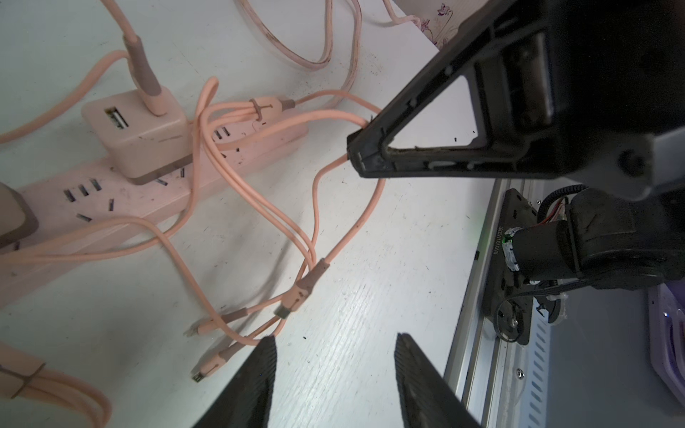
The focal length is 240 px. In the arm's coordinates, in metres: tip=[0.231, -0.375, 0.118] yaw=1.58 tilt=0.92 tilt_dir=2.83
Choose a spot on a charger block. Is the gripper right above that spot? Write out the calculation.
Charger block: pixel (137, 136)
Going straight down, the gripper lands at: (285, 332)
Error right in the picture ~ -0.097 m
Error up in the picture ~ 0.090 m
Picture right, in the arm's axes = (cos(yaw), sin(yaw)) = (cos(1.58), sin(1.58)) = (-0.009, 1.000)
Picture up, in the arm's axes = (-sin(yaw), cos(yaw)) = (-1.000, -0.009)
Move = error right * picture right + error up * picture up = -0.097 * (-0.009, 1.000) + 0.090 * (-1.000, -0.009) = (-0.089, -0.098) m
New position = tip + move = (0.231, -0.375) + (-0.089, -0.098) = (0.142, -0.473) m
Length of the move = sqrt((-0.089)**2 + (-0.098)**2) = 0.132 m
Lined up (within 0.02 m)? 0.132 >= 0.02, so no
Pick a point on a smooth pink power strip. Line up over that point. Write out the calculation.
Smooth pink power strip: pixel (144, 197)
Going straight down, the gripper lands at: (285, 332)
Error right in the picture ~ -0.102 m
Error up in the picture ~ 0.077 m
Picture right, in the arm's axes = (cos(yaw), sin(yaw)) = (cos(1.58), sin(1.58)) = (-0.009, 1.000)
Picture up, in the arm's axes = (-sin(yaw), cos(yaw)) = (-1.000, -0.009)
Move = error right * picture right + error up * picture up = -0.102 * (-0.009, 1.000) + 0.077 * (-1.000, -0.009) = (-0.076, -0.103) m
New position = tip + move = (0.231, -0.375) + (-0.076, -0.103) = (0.155, -0.478) m
Length of the move = sqrt((-0.076)**2 + (-0.103)**2) = 0.128 m
Lined up before moving (within 0.02 m)? 0.128 >= 0.02, so no
